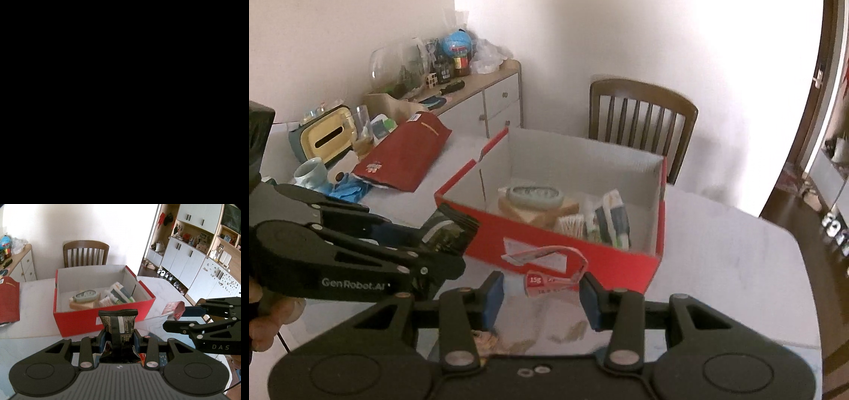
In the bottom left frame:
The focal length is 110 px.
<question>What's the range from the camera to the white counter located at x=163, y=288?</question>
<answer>59.1 cm</answer>
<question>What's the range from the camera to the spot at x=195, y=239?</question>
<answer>174.3 cm</answer>
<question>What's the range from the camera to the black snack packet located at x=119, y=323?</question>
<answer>14.0 cm</answer>
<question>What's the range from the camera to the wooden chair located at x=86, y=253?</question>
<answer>104.8 cm</answer>
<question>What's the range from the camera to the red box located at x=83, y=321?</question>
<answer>26.4 cm</answer>
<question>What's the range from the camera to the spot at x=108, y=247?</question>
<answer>99.7 cm</answer>
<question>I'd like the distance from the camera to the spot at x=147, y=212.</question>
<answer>90.3 cm</answer>
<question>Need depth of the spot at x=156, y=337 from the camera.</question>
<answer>35.2 cm</answer>
